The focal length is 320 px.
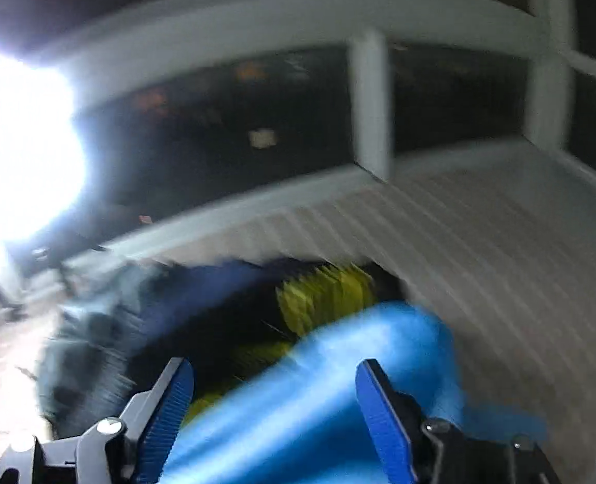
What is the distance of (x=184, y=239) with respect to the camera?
671 millimetres

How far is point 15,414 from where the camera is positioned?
336 millimetres

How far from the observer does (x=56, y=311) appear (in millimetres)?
537

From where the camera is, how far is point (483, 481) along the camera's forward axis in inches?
1.96

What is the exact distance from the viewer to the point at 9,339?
48.3 centimetres
